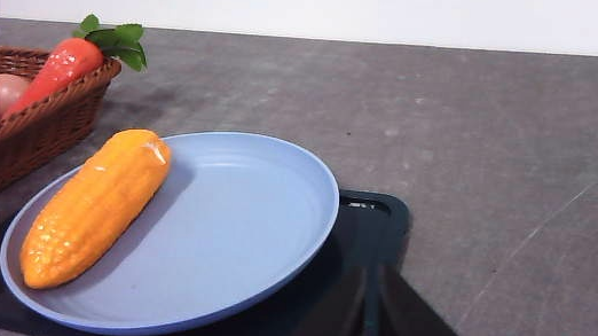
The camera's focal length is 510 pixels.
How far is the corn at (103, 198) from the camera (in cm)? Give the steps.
Actual size ≈ 12.8 cm
Endpoints: (24, 284), (159, 138)
Apparent size = √((159 - 24)² + (284 - 138)²) = 199 px
Depth = focal length × actual size / apparent size = 510 × 12.8 / 199 = 32.8 cm
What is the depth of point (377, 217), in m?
0.365
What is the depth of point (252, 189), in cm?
38.4
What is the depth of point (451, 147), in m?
0.466
